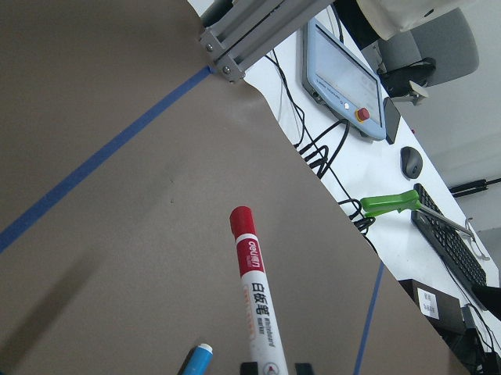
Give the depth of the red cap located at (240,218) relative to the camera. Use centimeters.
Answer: 22.5 centimeters.
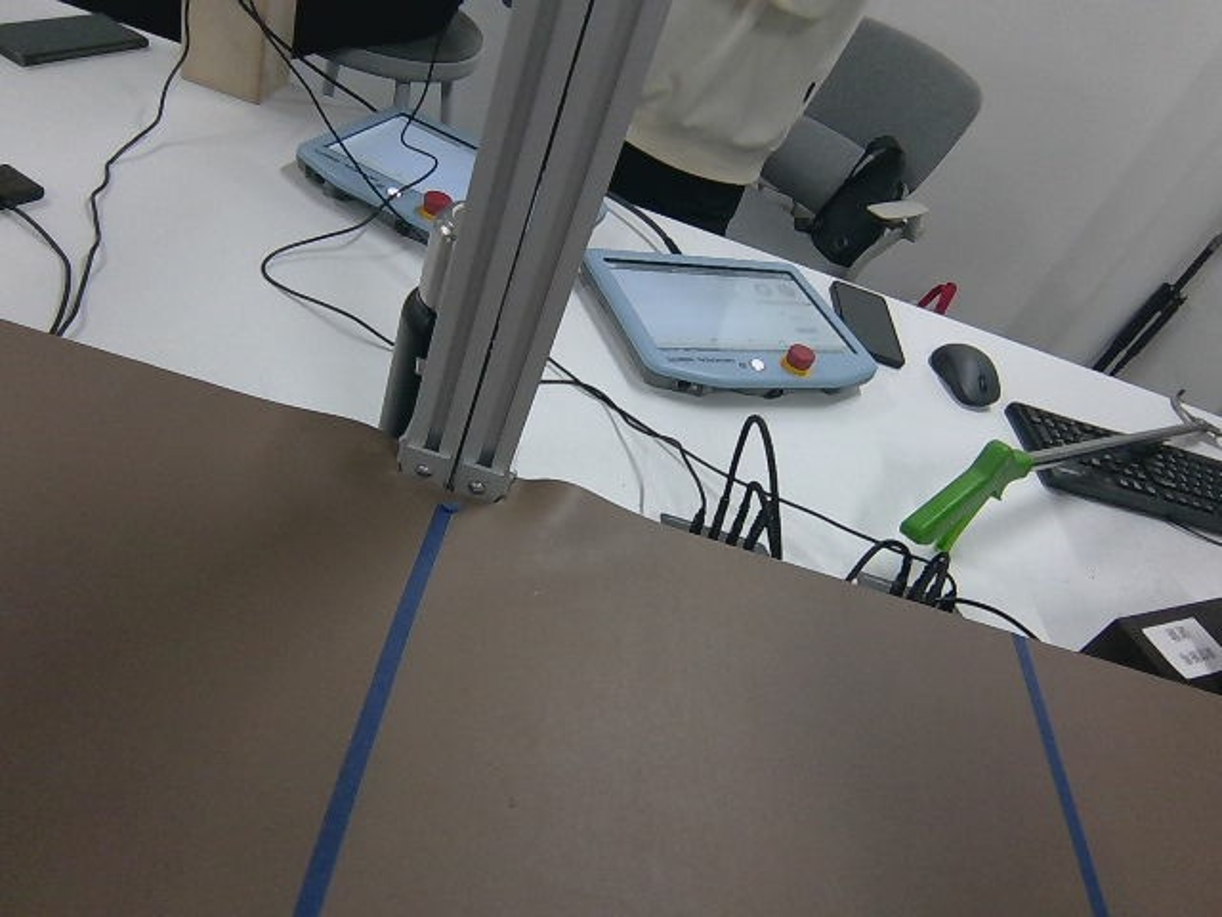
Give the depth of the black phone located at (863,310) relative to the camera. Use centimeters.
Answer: 99.0 centimeters.
